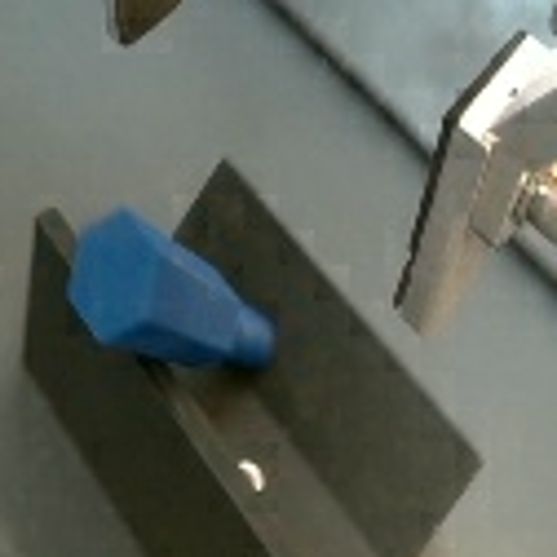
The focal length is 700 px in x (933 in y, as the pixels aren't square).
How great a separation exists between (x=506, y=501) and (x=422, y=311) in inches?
6.42

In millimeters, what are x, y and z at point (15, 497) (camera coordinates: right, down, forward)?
(-77, 48, 197)

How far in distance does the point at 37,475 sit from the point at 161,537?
4.2 cm

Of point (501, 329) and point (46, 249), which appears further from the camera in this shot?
point (501, 329)

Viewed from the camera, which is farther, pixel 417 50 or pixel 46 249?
pixel 417 50

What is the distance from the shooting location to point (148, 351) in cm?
16.2

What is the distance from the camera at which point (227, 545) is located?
171 mm

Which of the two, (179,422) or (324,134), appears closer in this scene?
(179,422)

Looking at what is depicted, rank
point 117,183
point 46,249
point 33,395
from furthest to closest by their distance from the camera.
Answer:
point 117,183, point 33,395, point 46,249

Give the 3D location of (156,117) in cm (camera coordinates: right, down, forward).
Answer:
(-5.7, -5.7, 32.1)

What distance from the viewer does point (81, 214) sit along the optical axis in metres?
0.27

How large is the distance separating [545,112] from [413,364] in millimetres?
196

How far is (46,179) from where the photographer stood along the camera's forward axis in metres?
0.27

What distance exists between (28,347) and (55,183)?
2.89 inches

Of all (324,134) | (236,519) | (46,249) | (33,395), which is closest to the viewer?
(236,519)

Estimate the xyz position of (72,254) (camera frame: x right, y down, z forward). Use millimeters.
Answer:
(-57, -5, 189)

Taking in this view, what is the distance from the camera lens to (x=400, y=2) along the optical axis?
39.2 cm

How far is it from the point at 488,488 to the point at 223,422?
0.347 ft

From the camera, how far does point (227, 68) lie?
364mm

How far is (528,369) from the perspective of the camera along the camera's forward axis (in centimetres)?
31.4

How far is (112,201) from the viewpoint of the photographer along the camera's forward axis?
0.28 m

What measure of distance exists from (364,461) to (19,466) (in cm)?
10.8

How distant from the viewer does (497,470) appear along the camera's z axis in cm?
27.3
